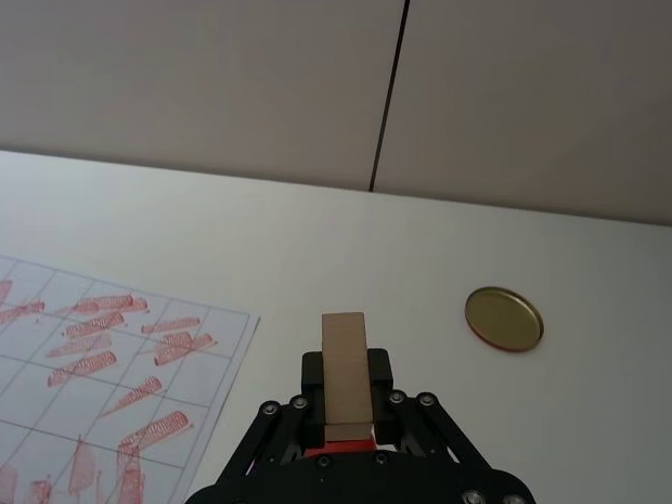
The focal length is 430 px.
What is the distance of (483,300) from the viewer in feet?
1.24

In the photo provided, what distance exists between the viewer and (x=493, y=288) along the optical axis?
0.39 m

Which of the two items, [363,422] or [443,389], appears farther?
[443,389]

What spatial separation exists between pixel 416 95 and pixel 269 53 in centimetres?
14.1

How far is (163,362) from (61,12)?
312 millimetres

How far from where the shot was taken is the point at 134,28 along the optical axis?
369mm

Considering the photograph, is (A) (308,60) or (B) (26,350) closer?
(B) (26,350)

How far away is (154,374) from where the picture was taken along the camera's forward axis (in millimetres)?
293

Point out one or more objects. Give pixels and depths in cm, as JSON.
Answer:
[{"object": "stamp", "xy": [345, 365], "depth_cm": 15.9}]

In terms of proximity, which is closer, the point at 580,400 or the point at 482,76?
the point at 580,400

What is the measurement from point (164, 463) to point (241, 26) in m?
0.34

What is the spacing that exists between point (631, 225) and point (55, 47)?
24.52 inches

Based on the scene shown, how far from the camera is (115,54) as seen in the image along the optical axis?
0.39m

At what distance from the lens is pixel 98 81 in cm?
40.4

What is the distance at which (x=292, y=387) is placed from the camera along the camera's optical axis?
0.986 feet

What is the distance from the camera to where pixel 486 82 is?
0.39 metres

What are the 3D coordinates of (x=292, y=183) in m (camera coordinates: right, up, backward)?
(-0.049, 0.077, -0.479)

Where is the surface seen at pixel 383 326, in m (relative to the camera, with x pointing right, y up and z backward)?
(0.038, -0.061, -0.349)
